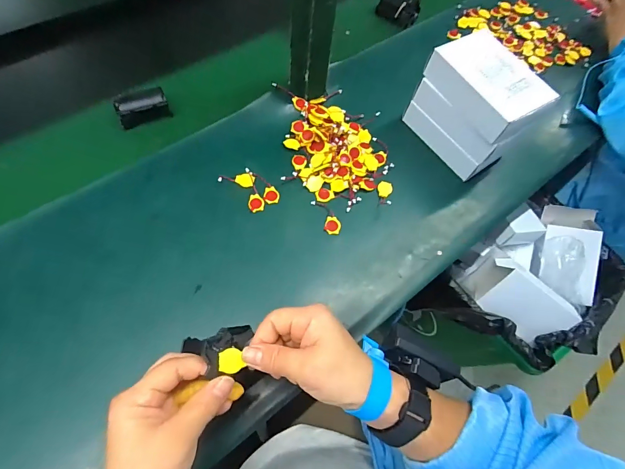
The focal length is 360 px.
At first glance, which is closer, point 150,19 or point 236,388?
point 236,388

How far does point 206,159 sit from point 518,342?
0.55 metres

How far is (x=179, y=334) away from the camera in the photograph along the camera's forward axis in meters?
0.41

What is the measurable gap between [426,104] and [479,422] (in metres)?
0.40

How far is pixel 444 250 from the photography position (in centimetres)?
46.4

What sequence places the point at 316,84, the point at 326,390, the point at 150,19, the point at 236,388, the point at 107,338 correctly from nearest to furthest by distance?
the point at 326,390, the point at 236,388, the point at 107,338, the point at 316,84, the point at 150,19

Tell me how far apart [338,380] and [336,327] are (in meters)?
0.04

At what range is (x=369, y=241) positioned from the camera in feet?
1.50

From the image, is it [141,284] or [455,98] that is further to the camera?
[455,98]

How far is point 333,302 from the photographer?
42.7 cm

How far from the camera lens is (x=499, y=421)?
0.30 meters

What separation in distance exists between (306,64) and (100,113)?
30.1 centimetres

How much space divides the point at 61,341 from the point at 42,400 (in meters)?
0.06

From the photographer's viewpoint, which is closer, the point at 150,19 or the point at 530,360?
the point at 530,360

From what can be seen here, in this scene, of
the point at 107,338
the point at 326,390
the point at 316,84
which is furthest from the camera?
the point at 316,84

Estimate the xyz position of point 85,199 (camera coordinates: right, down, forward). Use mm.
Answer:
(-279, -43, 438)

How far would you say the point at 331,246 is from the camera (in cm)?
45.5

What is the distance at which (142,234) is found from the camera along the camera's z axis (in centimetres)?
43.4

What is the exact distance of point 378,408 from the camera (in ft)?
0.95

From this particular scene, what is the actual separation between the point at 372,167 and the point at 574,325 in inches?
16.90

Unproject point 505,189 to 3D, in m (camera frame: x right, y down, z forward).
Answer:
(0.279, -0.064, 0.516)

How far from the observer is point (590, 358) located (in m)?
1.15

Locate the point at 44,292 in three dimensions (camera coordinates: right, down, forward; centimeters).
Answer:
(-30.0, 6.4, 39.9)
